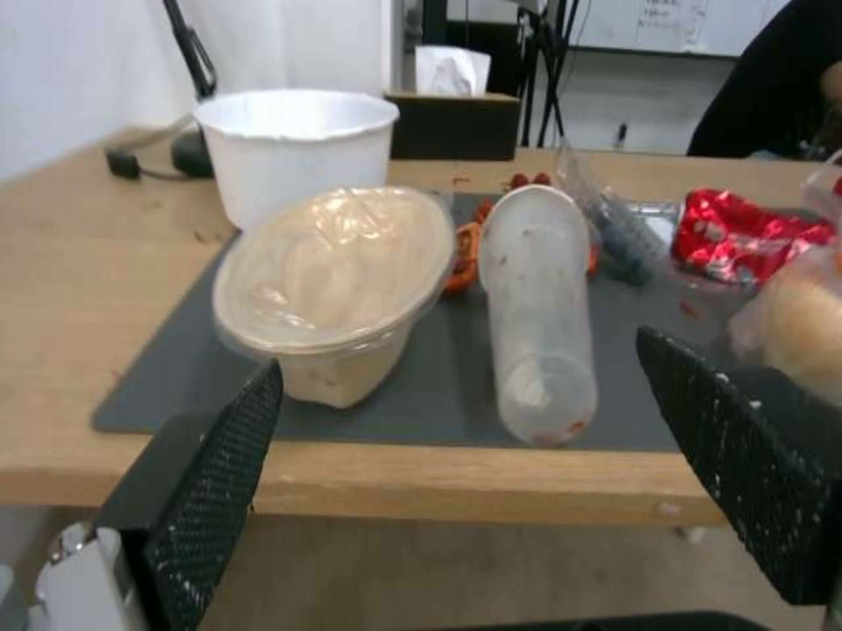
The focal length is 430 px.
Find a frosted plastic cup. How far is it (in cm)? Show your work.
Location: (540, 316)
Edge pixels: (488, 318), (588, 312)
Apparent span = sqrt((588 - 488)**2 + (318 - 312)**2) = 100 px
Actual span ~ 6.3 cm
Depth = focal length * actual span / apparent span = 430 * 6.3 / 100 = 27.1 cm
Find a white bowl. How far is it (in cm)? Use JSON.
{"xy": [293, 145], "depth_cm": 39.6}
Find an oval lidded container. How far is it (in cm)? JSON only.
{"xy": [334, 280], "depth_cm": 32.3}
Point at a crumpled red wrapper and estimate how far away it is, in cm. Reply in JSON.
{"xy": [746, 232], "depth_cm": 43.0}
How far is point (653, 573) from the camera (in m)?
1.10
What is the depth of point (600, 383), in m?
0.31
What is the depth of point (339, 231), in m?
0.36
